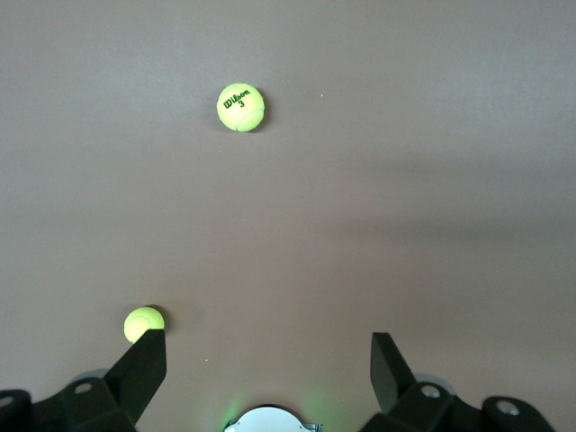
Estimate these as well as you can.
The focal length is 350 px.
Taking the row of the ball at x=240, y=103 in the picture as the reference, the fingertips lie below it.
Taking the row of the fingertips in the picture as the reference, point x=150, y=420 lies below it.
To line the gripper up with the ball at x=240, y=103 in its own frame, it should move 61 millimeters left and 197 millimeters up.
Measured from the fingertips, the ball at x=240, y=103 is 402 millimeters away.
